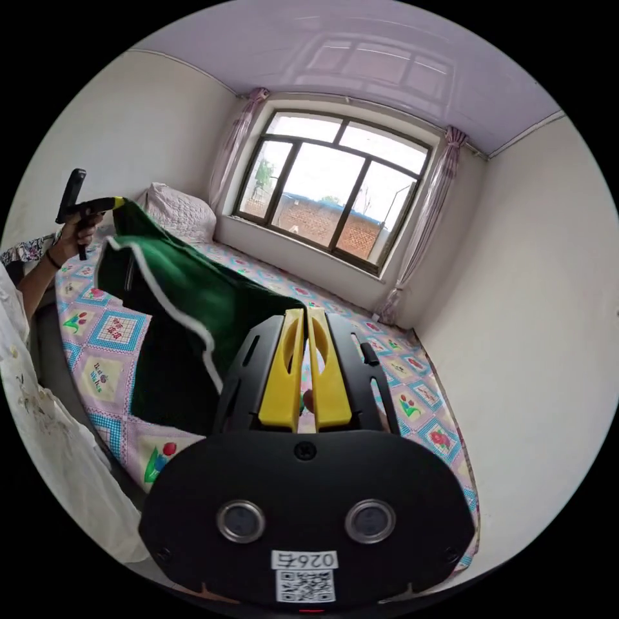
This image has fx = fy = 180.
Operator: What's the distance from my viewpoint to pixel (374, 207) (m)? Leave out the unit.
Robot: 1.842
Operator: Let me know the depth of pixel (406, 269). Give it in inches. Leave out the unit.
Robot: 66.8
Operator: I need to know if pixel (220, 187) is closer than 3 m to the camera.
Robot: yes
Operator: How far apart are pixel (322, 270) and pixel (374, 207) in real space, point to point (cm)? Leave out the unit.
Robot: 98.0
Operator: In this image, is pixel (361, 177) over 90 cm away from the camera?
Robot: yes
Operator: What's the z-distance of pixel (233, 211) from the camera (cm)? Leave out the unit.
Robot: 224.1
